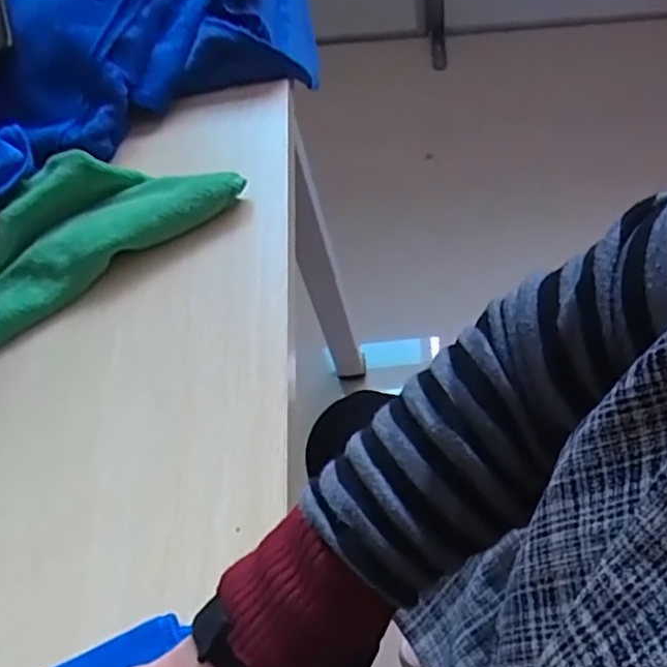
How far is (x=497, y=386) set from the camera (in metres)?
0.283

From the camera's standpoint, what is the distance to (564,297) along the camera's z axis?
0.265m

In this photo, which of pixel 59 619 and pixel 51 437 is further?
pixel 51 437

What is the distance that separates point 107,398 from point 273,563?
23.6 cm

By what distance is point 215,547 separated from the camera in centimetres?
41.7

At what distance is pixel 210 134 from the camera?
638mm

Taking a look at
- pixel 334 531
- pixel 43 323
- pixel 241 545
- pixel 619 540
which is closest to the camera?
pixel 619 540

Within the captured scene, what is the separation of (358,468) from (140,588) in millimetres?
188

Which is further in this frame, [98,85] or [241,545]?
[98,85]

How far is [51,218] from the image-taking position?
56.9 centimetres

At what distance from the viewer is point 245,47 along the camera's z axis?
0.669 metres

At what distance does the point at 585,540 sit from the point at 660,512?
3.6 cm

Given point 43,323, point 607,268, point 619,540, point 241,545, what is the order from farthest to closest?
point 43,323, point 241,545, point 607,268, point 619,540

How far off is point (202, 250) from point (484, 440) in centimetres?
32.6

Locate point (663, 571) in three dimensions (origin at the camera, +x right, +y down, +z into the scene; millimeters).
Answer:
(89, 64, 168)

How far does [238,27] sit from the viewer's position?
2.202 feet

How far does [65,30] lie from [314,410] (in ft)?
3.038

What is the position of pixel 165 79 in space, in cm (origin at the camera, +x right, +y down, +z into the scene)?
(-14.2, -22.2, 66.3)

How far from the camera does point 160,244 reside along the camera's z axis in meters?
0.553

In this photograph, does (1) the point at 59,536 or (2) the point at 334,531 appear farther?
(1) the point at 59,536

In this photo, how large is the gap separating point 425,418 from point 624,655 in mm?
140

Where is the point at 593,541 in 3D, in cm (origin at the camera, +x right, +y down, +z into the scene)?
(8.1, 6.5, 20.0)

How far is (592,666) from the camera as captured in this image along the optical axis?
6.92 inches
